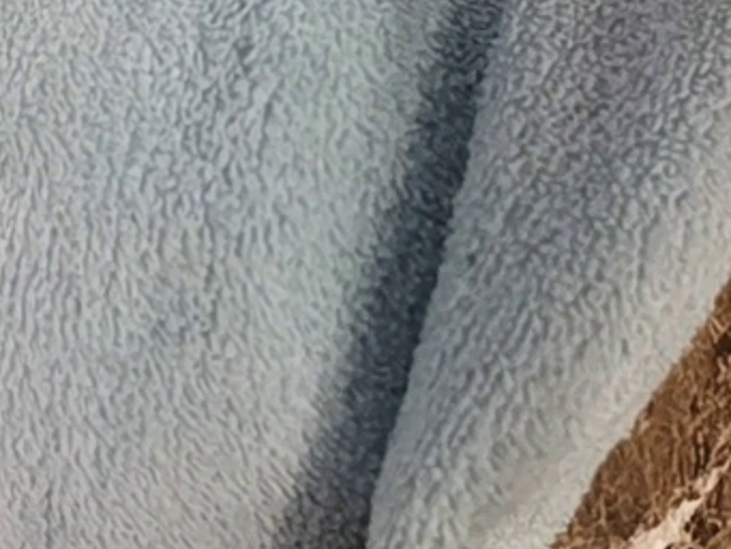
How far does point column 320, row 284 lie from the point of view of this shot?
approx. 3.7 inches

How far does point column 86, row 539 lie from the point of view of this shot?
approx. 3.3 inches

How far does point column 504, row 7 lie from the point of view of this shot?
approx. 3.7 inches

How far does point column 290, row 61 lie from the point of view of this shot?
approx. 3.6 inches

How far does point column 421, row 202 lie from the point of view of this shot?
approx. 3.9 inches

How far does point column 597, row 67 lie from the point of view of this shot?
approx. 3.4 inches

